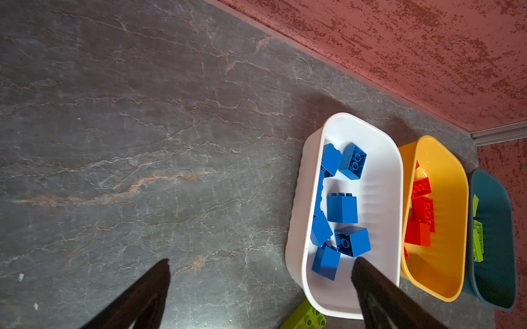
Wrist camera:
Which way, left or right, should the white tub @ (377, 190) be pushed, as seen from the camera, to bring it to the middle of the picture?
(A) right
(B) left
B
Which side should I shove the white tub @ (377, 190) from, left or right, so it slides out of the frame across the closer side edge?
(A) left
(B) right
A
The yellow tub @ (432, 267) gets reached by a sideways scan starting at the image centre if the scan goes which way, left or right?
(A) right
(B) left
A
